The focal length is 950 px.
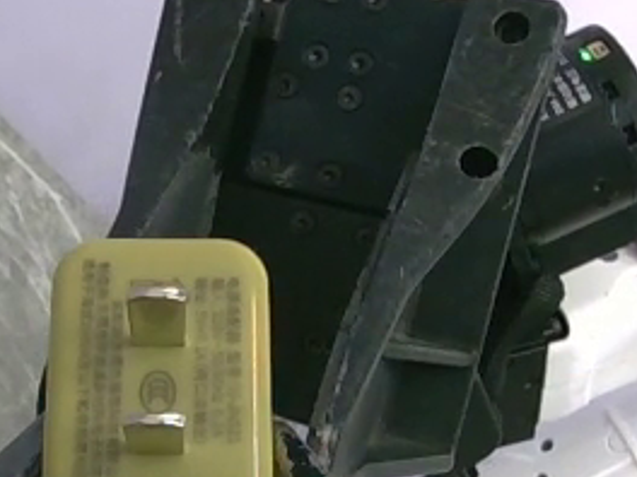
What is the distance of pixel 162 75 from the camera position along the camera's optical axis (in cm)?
20.0

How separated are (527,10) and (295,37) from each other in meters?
0.05

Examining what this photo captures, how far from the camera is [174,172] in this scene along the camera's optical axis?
0.596 ft

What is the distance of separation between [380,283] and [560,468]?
35.0 cm

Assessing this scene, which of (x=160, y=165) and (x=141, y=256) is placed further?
(x=160, y=165)

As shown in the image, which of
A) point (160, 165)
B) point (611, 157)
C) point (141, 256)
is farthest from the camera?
point (611, 157)

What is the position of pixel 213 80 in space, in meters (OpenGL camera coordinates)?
(-0.022, 0.033, -0.199)

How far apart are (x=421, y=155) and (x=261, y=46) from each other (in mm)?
53

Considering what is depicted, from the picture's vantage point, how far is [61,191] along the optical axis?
0.66 metres

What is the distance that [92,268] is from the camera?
111 millimetres

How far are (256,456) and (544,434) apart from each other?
414 mm

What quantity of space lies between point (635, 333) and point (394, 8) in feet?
0.61

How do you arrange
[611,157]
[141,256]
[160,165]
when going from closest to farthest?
[141,256], [160,165], [611,157]

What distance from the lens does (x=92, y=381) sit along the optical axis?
0.345ft

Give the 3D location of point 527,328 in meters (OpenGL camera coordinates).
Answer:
(0.068, -0.031, -0.322)

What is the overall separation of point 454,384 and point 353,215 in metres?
0.04

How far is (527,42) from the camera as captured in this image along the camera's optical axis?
20.2 cm

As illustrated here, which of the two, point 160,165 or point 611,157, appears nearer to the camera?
point 160,165

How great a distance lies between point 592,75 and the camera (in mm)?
289

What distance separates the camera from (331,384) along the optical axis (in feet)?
0.51

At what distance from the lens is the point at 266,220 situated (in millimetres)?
215

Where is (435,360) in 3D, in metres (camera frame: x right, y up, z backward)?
(0.024, -0.025, -0.197)
